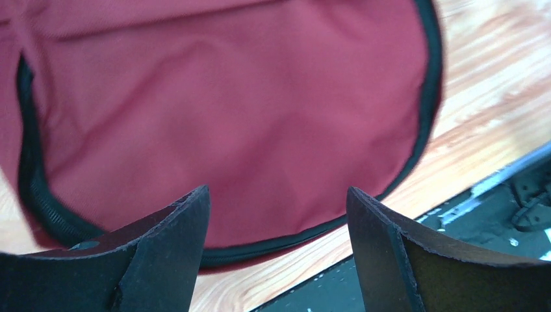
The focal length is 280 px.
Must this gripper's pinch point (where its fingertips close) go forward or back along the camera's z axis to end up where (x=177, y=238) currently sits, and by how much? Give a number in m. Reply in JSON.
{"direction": "back", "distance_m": 0.050}

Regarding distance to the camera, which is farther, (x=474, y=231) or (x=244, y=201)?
(x=474, y=231)

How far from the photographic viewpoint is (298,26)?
0.19 m

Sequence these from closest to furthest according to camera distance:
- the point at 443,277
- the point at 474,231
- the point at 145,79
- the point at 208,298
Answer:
the point at 443,277
the point at 145,79
the point at 208,298
the point at 474,231

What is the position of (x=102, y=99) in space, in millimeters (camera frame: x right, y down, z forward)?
(-120, -40, 187)

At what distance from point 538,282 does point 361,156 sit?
182mm

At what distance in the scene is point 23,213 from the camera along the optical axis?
15.5 centimetres

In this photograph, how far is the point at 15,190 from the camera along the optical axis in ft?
0.52

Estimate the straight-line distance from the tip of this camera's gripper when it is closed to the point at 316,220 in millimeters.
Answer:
62

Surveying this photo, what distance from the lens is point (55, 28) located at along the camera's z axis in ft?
0.51

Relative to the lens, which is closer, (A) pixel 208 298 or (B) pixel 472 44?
(A) pixel 208 298

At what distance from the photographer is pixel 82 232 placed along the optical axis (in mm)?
173

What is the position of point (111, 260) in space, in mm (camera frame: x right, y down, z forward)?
(-37, 22, 61)

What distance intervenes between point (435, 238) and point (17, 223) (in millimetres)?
294

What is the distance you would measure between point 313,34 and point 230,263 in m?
0.17

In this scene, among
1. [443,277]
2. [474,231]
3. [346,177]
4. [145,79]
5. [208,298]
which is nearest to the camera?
[443,277]

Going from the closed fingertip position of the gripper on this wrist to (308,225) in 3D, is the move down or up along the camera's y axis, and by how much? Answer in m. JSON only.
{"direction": "down", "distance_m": 0.029}

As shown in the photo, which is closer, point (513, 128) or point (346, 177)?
point (346, 177)

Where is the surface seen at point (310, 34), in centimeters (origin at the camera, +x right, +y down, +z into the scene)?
(2.1, -8.8, 19.7)

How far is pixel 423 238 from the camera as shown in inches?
3.21

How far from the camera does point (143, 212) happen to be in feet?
0.62

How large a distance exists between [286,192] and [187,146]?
77 millimetres

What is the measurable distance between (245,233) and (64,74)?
0.517 ft

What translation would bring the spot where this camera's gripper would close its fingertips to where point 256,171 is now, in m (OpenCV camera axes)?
(-0.016, -0.008, 0.054)

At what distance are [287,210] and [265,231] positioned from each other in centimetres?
2.1

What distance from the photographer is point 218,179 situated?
195 millimetres

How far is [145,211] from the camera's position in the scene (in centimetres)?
18.8
